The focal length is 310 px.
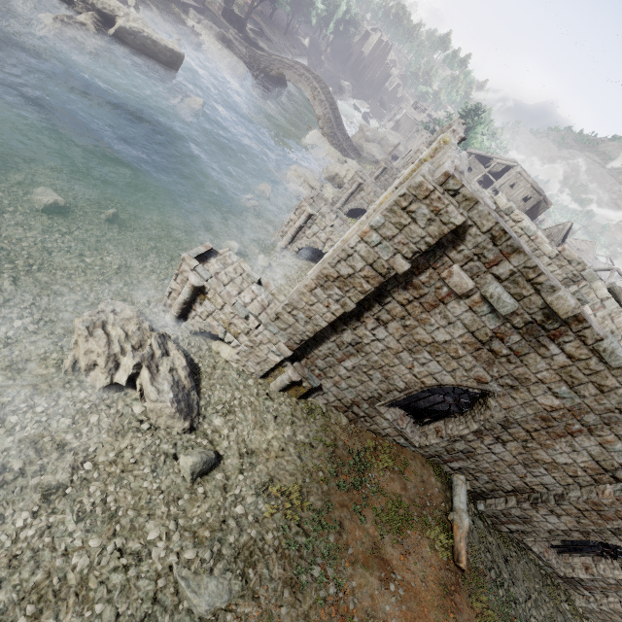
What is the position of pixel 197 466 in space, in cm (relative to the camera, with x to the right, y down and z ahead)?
(-293, 404, 805)

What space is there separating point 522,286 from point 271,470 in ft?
26.4

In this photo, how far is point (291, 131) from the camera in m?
36.4

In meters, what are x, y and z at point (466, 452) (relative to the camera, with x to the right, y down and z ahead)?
(4.87, 4.44, 9.77)

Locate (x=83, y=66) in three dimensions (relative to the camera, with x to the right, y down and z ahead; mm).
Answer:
(-14233, -15264, 19422)

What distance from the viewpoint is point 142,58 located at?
2234 centimetres

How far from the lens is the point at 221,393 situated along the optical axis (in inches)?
408

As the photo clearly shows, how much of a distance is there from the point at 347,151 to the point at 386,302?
3628 centimetres

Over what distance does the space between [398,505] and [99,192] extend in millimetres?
17728

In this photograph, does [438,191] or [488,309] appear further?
[488,309]

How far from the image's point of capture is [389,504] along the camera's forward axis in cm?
885

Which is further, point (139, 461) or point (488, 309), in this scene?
point (139, 461)

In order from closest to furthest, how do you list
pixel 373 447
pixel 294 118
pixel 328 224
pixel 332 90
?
1. pixel 373 447
2. pixel 328 224
3. pixel 294 118
4. pixel 332 90

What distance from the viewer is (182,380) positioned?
31.8ft

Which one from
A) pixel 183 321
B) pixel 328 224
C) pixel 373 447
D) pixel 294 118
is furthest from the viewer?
pixel 294 118

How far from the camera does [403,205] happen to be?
21.4 ft

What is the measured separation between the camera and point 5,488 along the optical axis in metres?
6.73

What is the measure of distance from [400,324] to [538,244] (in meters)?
10.8

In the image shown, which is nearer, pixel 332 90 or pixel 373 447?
pixel 373 447

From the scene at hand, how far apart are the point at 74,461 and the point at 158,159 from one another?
701 inches

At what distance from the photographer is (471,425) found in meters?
9.12

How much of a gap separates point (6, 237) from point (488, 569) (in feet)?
61.2

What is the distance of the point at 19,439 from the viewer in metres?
7.39
